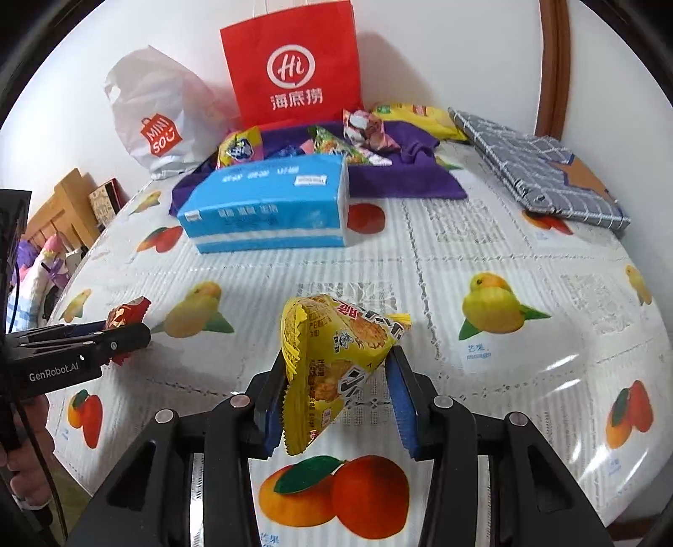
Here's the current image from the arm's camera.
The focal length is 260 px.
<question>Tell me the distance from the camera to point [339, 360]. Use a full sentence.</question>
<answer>The camera sees point [339, 360] at a depth of 10.0 cm.</answer>
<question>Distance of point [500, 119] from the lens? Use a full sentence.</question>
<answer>The depth at point [500, 119] is 43.3 cm.</answer>
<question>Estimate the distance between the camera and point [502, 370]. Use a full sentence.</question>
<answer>Judging by eye, point [502, 370] is 13.9 cm from the camera.</answer>
